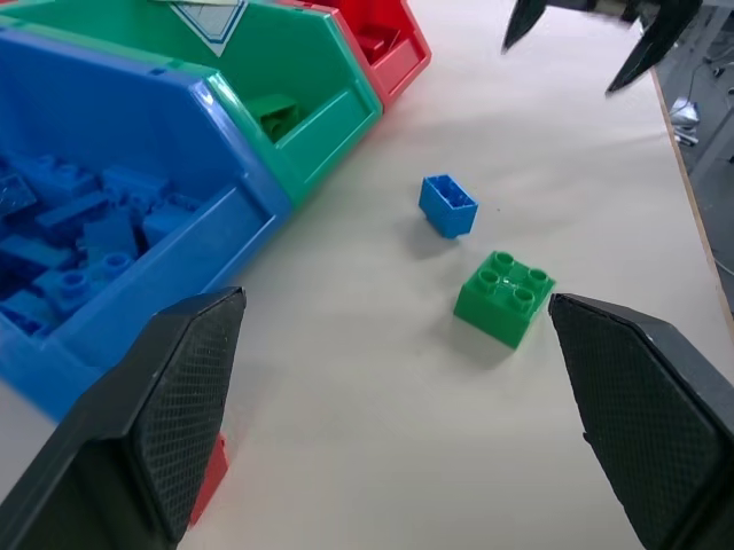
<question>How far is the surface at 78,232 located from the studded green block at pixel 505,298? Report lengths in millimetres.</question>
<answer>196 mm</answer>
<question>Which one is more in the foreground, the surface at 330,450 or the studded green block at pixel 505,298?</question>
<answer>the surface at 330,450</answer>
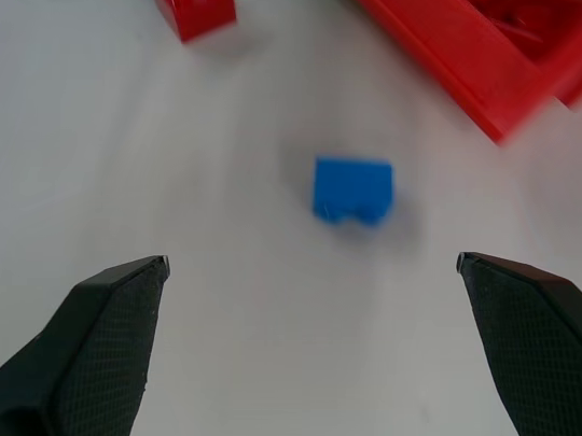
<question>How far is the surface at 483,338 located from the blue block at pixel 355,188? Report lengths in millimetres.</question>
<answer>86 mm</answer>
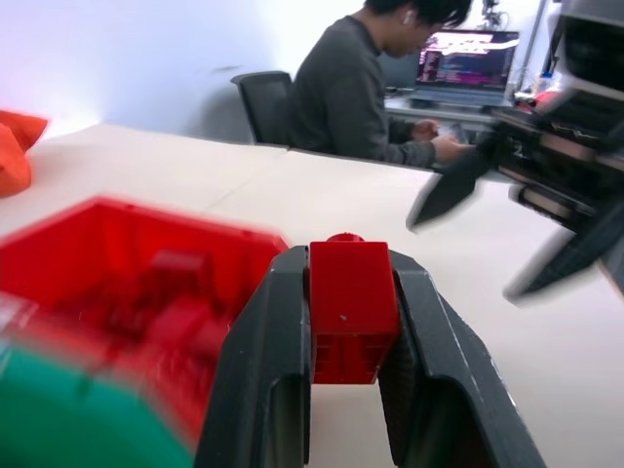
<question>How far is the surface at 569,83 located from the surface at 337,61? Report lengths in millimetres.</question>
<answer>775 mm</answer>
